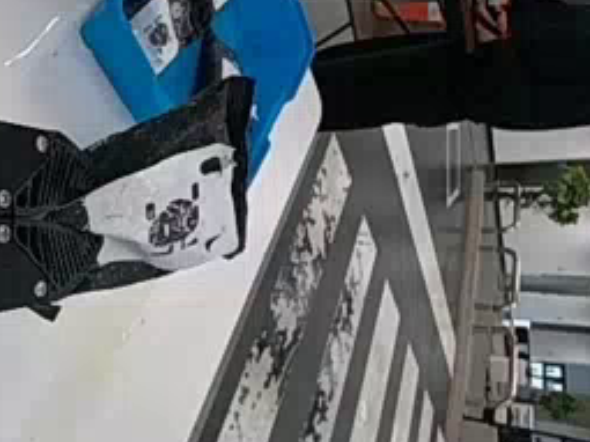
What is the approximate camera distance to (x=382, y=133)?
3.90 meters

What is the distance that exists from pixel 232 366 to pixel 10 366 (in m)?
1.70

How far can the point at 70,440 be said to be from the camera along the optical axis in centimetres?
41.1

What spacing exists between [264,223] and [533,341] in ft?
31.23

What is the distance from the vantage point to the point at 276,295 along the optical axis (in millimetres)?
2348

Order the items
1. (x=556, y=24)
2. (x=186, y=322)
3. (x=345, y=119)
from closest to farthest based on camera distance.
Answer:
(x=186, y=322) < (x=556, y=24) < (x=345, y=119)

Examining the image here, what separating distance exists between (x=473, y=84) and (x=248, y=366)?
55.02 inches

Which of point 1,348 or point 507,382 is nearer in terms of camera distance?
point 1,348

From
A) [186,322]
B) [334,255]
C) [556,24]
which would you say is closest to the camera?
[186,322]

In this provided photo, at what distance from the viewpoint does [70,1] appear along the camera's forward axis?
1.358ft

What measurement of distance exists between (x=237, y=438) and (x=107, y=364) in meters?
1.75

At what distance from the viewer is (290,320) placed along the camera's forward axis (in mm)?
2463

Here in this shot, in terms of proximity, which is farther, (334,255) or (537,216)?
(537,216)

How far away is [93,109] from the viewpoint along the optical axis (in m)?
0.44

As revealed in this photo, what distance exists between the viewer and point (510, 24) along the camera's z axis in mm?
1288

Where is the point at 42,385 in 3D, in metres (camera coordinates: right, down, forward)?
(-0.201, 0.131, 0.387)

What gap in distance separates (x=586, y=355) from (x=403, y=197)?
6.21 metres

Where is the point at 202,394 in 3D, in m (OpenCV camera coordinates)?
(-0.108, 0.200, 0.574)

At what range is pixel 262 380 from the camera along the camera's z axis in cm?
221.7

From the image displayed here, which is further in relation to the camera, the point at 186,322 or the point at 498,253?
the point at 498,253

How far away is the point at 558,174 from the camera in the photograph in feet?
26.49

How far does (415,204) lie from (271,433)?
9.841ft

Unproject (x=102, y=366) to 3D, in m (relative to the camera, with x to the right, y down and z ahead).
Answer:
(-0.174, 0.132, 0.443)
